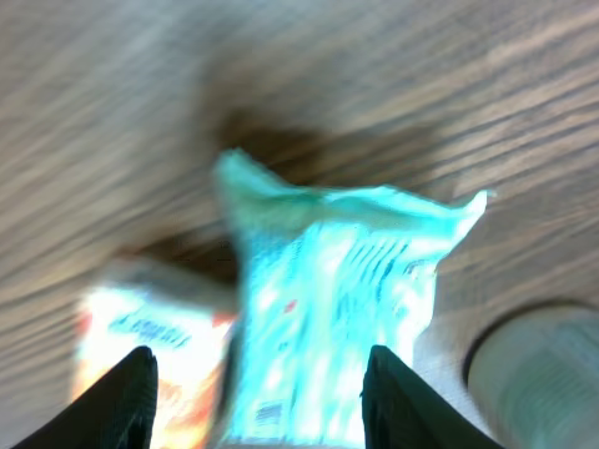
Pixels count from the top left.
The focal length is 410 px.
### How far is the pale green packet at x=345, y=247 beyond where the jaws currently end, along the gripper axis (inches)? Reply in plain English.
Roughly 1.5 in.

### what correction lines the end effector up with the pale green packet at x=345, y=247? horizontal and vertical
Report lengths in inches. Reply in plain English.
The move is 1.1 in right and 0.5 in up.

